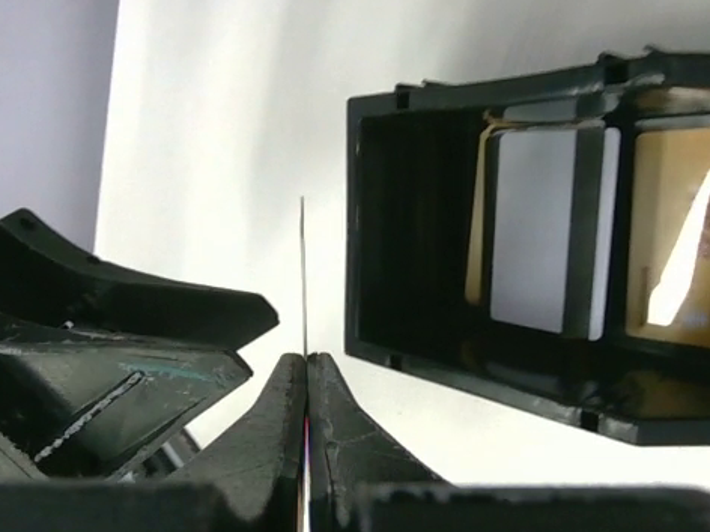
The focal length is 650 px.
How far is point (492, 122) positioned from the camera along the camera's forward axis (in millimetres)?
299

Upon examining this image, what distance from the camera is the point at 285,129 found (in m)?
0.452

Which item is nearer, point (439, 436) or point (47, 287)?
point (47, 287)

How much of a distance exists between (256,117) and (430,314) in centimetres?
22.8

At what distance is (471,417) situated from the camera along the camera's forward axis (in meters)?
0.354

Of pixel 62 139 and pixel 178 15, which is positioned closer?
pixel 178 15

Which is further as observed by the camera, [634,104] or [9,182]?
[9,182]

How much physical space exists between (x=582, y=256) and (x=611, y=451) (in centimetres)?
9.4

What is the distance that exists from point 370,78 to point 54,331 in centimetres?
24.7

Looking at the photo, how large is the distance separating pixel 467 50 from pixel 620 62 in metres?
0.143

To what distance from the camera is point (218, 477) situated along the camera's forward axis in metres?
0.077

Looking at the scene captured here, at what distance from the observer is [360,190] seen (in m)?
0.295

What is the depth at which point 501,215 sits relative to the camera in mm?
300

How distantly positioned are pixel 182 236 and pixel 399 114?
33.9 cm

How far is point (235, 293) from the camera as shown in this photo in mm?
248

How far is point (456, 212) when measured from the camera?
32.9 centimetres

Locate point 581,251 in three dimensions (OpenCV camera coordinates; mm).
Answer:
(93, -6, 274)

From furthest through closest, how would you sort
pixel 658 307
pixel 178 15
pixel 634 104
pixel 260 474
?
pixel 178 15 > pixel 658 307 > pixel 634 104 > pixel 260 474

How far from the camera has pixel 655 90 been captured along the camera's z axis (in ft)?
0.681

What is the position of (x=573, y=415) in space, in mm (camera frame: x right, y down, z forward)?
(74, 51, 225)

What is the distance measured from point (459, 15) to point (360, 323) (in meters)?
0.167

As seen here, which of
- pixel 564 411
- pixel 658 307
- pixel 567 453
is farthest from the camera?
pixel 567 453

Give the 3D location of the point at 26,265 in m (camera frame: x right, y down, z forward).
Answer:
(-0.133, 0.000, 0.254)
